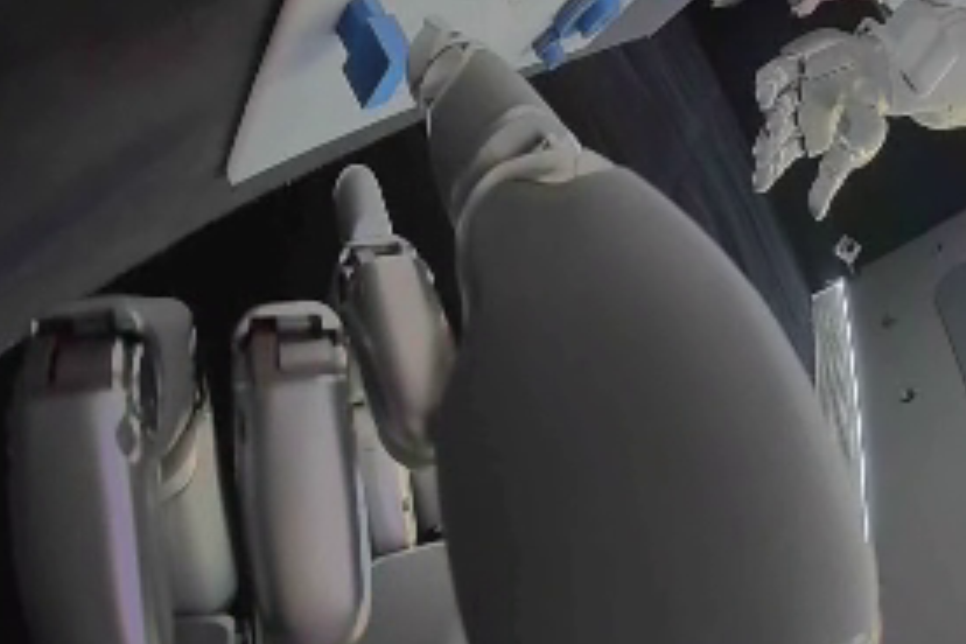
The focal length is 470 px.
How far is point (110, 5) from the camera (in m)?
0.080
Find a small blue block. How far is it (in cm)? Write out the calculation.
Position in the image: (376, 50)
Endpoints: (346, 62), (405, 32)
Apparent size = √((405 - 346)² + (62 - 32)²) = 66 px
Actual size ≈ 2.1 cm
Distance from the camera = focal length × actual size / apparent size = 470 × 2.1 / 66 = 15.0 cm
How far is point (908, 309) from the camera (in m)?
1.928
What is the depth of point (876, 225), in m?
2.377
